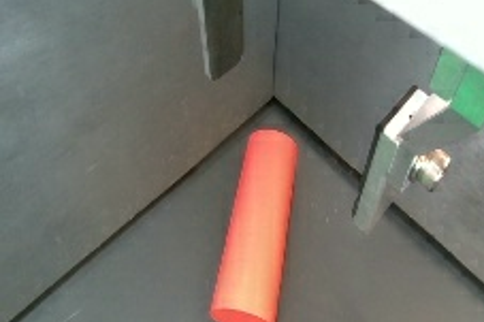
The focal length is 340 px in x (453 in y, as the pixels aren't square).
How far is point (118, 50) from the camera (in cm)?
31.6
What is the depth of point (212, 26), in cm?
15.5
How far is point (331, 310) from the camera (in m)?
0.294
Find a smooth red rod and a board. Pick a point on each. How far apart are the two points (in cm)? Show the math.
Smooth red rod: at (256, 229), depth ≈ 29.0 cm
Board: at (463, 90), depth ≈ 9.0 cm
Offset across the image ≈ 7.6 cm
Depth offset = 29.0 − 9.0 = 20.0 cm
Distance = √(offset across the image² + depth offset²) = √(7.6² + 20.0²) = 21.4 cm
